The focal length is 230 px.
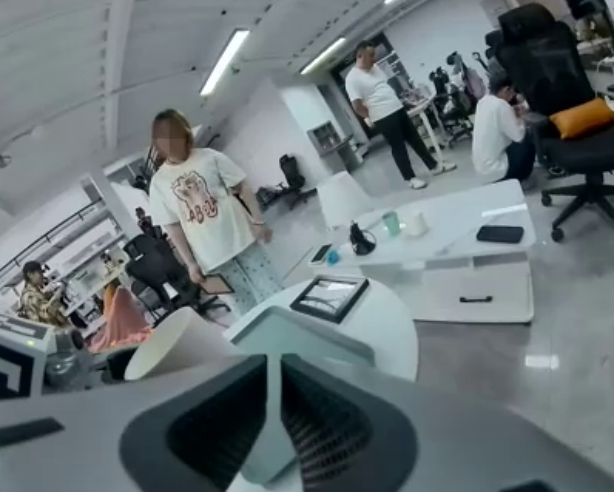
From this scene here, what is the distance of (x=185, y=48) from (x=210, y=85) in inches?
23.97

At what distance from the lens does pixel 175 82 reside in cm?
253.3

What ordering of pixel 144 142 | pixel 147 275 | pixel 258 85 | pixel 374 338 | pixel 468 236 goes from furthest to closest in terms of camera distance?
1. pixel 258 85
2. pixel 144 142
3. pixel 147 275
4. pixel 468 236
5. pixel 374 338

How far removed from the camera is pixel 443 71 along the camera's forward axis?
13.001 feet

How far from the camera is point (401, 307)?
1.214 feet

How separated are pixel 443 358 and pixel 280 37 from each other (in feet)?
15.220

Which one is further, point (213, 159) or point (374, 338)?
point (213, 159)

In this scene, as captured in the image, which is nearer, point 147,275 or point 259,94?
point 147,275

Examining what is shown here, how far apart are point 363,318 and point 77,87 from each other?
312.7cm

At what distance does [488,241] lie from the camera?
2.273 feet

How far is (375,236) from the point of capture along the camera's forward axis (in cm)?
111.6

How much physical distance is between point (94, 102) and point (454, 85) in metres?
4.367

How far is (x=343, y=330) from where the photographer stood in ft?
1.285

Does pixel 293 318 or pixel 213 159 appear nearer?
pixel 293 318

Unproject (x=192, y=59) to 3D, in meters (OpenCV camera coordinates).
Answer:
(-1.440, -2.496, 2.333)

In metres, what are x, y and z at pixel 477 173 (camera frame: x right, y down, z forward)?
(1.698, -0.693, 2.038)

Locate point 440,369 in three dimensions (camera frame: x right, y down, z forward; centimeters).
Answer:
(55.1, 49.4, 84.2)

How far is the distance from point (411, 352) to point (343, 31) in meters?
5.569

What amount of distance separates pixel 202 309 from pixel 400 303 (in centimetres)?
245.4

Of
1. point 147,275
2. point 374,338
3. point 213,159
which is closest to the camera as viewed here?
point 374,338

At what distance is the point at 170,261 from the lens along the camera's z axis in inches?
75.88

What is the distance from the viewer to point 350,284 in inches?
18.89

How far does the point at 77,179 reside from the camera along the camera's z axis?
248.0 centimetres
